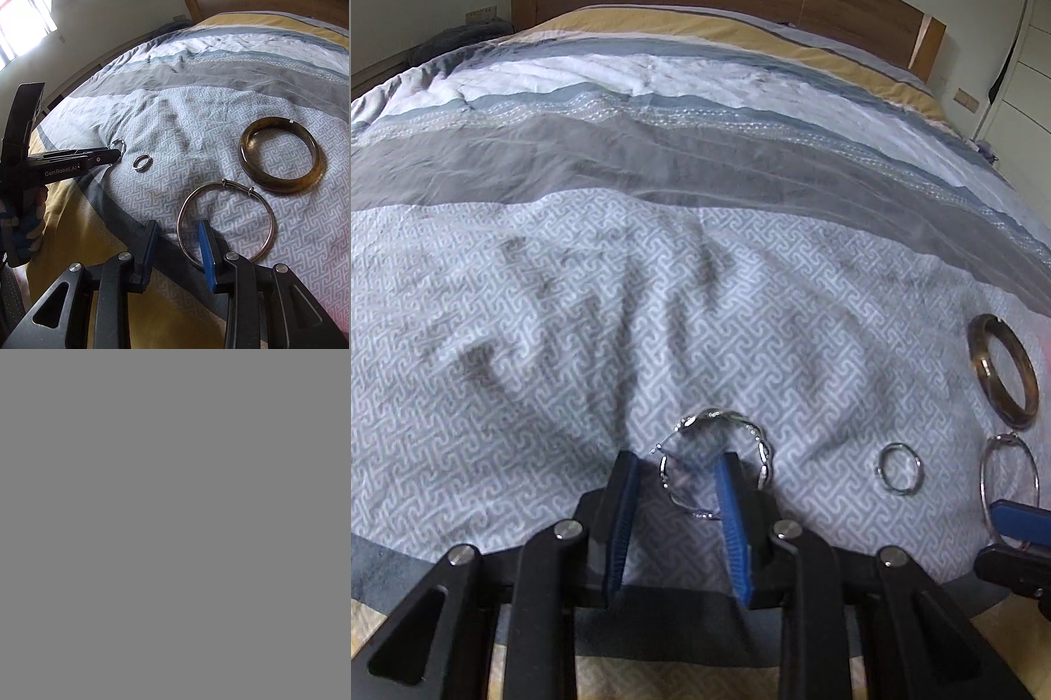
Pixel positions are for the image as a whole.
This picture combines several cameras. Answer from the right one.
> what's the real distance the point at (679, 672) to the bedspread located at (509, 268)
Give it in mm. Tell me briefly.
The distance of the point at (679, 672) from the bedspread located at (509, 268) is about 160 mm.
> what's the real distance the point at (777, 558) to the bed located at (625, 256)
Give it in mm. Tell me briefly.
The distance of the point at (777, 558) from the bed located at (625, 256) is about 126 mm.
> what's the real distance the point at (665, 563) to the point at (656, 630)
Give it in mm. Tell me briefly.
The distance of the point at (665, 563) from the point at (656, 630) is about 20 mm.
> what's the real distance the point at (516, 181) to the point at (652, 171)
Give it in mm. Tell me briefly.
The distance of the point at (516, 181) from the point at (652, 171) is about 83 mm.
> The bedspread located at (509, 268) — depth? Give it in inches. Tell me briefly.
The distance between the lens and the bedspread located at (509, 268) is 5.3 in.
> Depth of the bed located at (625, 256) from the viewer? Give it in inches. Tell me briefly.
Relative to the camera, the bed located at (625, 256) sits at a depth of 5.8 in.
